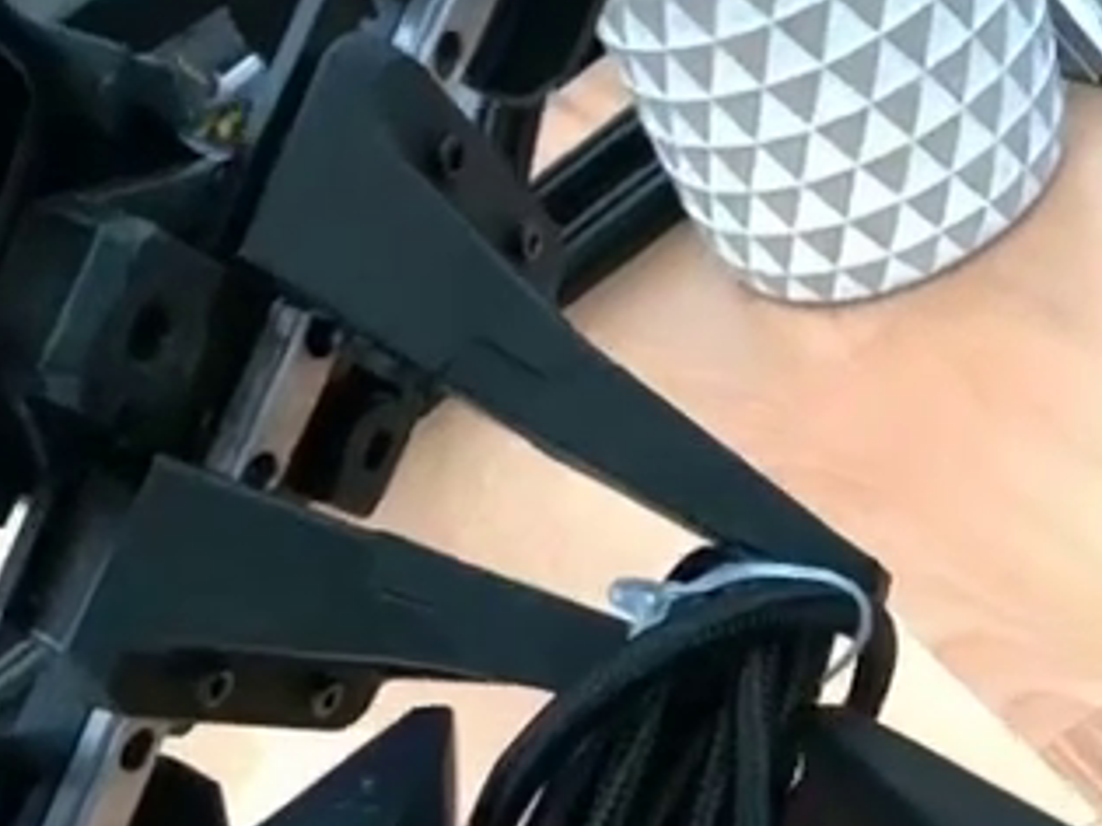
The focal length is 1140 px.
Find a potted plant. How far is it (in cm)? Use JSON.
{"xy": [837, 64], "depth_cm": 32.8}
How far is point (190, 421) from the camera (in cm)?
13.4
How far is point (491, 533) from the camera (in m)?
0.416
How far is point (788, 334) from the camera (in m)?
0.402
